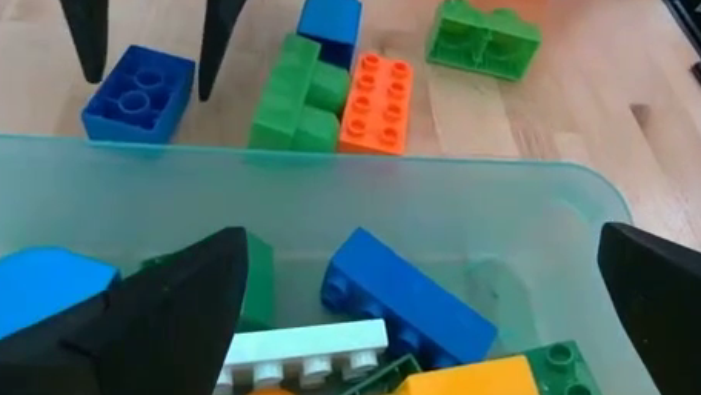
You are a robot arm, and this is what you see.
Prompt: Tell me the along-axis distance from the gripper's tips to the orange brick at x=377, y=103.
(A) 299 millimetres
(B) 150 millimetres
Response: (B)

